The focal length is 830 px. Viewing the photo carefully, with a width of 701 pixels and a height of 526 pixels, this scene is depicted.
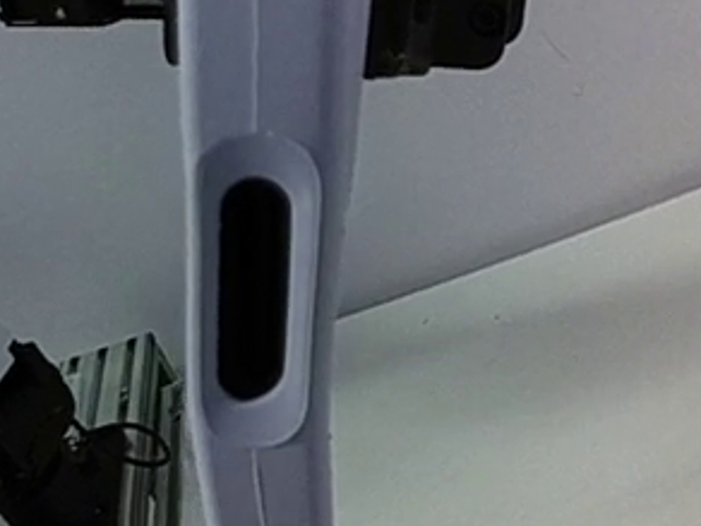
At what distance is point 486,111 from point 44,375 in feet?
1.22

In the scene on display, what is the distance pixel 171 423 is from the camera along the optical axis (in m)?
0.63

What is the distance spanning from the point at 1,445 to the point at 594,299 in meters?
0.42

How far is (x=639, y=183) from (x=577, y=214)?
6.1 cm

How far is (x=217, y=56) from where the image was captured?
5.4 cm

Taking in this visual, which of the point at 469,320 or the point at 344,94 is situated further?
the point at 469,320

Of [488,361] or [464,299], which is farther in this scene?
[464,299]

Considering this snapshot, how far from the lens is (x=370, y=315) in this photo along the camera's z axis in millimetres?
668

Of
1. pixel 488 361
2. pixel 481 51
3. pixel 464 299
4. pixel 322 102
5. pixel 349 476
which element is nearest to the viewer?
pixel 322 102

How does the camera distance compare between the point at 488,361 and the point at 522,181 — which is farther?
the point at 522,181

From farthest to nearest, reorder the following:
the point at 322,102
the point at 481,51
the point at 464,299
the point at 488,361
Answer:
1. the point at 464,299
2. the point at 488,361
3. the point at 481,51
4. the point at 322,102

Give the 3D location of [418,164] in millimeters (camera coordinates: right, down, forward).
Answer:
(53, -76, 635)

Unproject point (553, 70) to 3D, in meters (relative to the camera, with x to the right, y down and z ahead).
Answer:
(0.157, -0.146, 0.611)

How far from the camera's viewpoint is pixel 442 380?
1.893ft

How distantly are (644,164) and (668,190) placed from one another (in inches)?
1.52

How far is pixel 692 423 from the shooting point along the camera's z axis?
469 millimetres

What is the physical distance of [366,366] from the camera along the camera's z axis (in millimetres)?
617

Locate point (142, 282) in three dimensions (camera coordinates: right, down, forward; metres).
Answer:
(-0.170, 0.016, 0.663)

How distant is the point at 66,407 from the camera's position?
1.612 feet

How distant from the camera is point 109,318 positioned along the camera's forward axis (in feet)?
2.22

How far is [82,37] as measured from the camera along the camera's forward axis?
55.4cm

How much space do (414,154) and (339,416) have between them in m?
0.21

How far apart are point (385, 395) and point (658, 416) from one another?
19.6 centimetres
